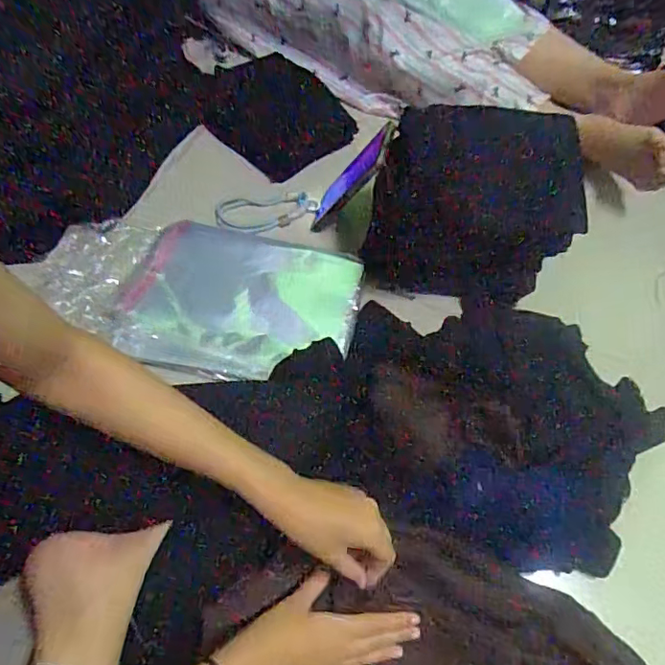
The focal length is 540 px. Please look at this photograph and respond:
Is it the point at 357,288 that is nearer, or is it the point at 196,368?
the point at 196,368

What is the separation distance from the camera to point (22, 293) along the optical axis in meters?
0.364

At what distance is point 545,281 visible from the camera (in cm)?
90.0

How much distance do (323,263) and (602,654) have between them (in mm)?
515

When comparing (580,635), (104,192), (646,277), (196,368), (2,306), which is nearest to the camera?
(2,306)

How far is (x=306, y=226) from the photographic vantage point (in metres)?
0.762

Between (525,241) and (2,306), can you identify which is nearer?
(2,306)

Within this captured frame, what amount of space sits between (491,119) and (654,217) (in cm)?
36.5

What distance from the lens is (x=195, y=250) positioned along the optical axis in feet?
2.385

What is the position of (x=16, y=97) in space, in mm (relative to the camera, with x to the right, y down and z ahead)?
(-350, -260, 596)

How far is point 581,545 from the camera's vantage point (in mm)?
524

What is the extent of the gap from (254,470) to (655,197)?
68.5 cm

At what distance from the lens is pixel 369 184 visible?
686mm

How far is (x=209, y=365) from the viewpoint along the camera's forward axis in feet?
2.086

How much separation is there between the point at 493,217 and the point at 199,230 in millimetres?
382

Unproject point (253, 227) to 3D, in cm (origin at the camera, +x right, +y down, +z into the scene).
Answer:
(-11.2, -14.8, 76.1)

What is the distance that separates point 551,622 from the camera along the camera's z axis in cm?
48.2

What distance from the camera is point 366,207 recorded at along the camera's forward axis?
0.710m

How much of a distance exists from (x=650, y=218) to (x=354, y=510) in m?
0.644

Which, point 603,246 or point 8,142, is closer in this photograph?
point 8,142

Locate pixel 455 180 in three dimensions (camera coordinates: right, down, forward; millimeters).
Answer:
(147, -181, 641)

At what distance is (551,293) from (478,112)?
422mm

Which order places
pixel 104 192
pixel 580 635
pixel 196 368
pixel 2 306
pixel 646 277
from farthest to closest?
pixel 646 277
pixel 104 192
pixel 196 368
pixel 580 635
pixel 2 306
